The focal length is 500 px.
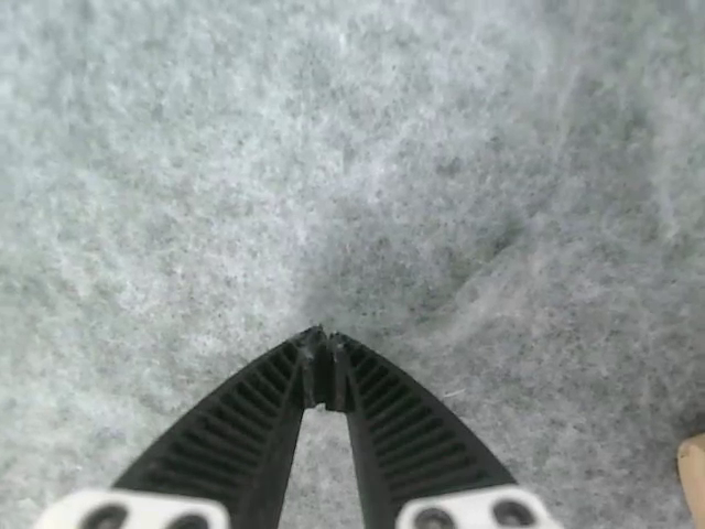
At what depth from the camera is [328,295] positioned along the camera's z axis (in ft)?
0.39

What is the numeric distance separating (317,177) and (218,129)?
0.02 metres

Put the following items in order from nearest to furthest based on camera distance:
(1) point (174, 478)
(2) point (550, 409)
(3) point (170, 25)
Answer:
(1) point (174, 478) < (3) point (170, 25) < (2) point (550, 409)

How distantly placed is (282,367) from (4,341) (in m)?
0.07

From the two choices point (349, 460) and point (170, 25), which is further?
point (349, 460)

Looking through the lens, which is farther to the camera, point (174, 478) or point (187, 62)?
point (187, 62)

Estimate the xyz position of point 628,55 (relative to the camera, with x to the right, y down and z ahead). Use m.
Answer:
(0.056, -0.044, 0.105)

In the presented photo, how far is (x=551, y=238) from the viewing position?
115mm

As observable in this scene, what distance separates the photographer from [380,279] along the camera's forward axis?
0.387 feet

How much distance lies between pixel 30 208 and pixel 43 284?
0.69 inches

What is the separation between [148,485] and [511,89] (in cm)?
10.2

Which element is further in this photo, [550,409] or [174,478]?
[550,409]

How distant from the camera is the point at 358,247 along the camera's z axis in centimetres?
11.6

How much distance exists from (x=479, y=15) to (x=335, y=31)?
0.098 ft

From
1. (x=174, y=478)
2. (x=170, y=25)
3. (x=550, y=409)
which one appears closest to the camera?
(x=174, y=478)

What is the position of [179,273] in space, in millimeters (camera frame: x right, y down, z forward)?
(-43, 2, 115)

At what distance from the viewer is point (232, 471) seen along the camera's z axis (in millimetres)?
83

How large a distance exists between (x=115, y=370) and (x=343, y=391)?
5.7 centimetres

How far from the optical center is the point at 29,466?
0.12 m

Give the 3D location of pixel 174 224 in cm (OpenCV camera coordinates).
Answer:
(-4.3, -0.9, 11.2)

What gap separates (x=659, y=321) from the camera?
12.2 centimetres

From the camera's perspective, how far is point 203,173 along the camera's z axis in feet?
0.36

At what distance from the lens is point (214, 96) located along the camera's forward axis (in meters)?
0.10
